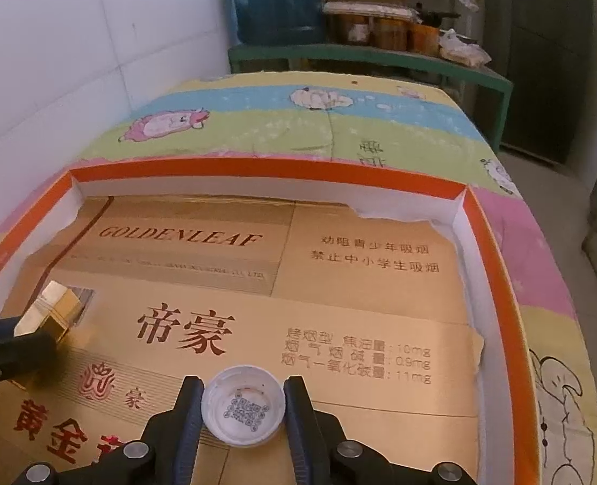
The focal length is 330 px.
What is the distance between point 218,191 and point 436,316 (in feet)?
0.521

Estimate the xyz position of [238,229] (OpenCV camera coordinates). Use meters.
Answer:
(-0.036, -0.008, 0.200)

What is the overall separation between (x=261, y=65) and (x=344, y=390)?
1075mm

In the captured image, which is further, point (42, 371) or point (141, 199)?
point (141, 199)

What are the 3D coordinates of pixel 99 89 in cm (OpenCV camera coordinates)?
(-26.9, -23.5, 37.9)

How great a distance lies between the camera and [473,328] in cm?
14.6

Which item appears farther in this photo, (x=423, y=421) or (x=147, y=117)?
(x=147, y=117)

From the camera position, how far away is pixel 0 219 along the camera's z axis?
0.798ft

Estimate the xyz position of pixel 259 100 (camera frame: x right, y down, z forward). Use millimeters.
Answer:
(-45, -192, 417)

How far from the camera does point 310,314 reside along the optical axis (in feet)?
0.490

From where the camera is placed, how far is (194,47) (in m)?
0.640

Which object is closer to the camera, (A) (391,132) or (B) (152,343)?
(B) (152,343)

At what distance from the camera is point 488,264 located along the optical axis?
15.3 centimetres

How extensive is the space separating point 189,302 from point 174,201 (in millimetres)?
101

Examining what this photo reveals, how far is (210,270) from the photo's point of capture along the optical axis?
0.172 meters

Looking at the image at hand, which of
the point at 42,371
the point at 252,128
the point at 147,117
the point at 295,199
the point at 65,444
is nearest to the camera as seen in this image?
the point at 65,444

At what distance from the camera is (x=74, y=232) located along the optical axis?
205mm

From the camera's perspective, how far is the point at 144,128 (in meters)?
0.370

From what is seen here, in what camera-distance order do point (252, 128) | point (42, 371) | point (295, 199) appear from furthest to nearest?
1. point (252, 128)
2. point (295, 199)
3. point (42, 371)

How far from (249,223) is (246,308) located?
0.068m

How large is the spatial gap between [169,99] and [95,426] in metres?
0.498

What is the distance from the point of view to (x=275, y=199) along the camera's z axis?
0.223m

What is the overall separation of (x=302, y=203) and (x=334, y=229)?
0.032 m
